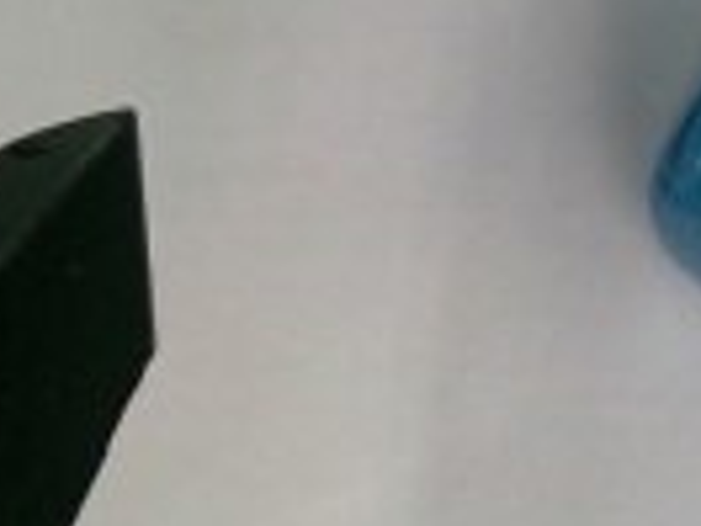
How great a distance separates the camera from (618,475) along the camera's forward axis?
307mm

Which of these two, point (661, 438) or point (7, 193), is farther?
point (661, 438)

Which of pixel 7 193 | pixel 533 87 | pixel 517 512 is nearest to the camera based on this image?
pixel 7 193

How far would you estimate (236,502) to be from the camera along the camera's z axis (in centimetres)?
30.9

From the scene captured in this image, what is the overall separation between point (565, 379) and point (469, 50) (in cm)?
8.9

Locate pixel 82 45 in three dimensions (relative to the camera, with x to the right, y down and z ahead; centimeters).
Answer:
(-6.5, -5.4, 28.5)

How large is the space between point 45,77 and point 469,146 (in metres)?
0.106

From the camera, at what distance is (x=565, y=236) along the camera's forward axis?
0.965 ft

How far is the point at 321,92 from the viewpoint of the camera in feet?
0.941

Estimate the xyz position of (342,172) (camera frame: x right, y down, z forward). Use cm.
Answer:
(-0.1, -2.3, 29.1)

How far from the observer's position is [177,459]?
30.6cm

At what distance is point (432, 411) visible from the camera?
0.304m

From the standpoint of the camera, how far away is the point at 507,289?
0.297 metres

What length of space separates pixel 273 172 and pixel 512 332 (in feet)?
0.241

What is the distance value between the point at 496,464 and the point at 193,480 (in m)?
0.078

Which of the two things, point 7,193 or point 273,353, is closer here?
point 7,193

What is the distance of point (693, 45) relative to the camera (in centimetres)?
28.4

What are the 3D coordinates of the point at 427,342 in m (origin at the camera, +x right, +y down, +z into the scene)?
(0.020, 0.020, 0.300)

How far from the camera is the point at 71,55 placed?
0.286m

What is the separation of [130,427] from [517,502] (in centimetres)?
10.1

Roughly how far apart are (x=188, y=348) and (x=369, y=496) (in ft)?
0.198

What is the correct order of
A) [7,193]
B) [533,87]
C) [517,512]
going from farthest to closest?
[517,512] → [533,87] → [7,193]
